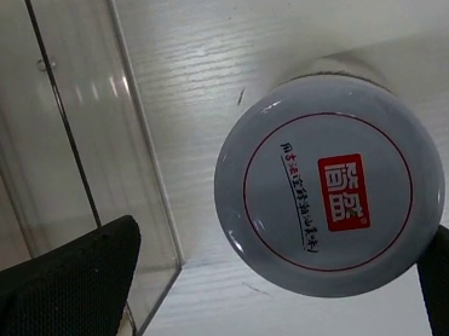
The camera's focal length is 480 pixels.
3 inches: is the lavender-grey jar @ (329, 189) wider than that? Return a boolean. False
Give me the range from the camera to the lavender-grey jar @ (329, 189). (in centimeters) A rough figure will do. 12 centimeters
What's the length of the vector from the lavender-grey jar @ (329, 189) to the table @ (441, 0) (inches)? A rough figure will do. 5 inches
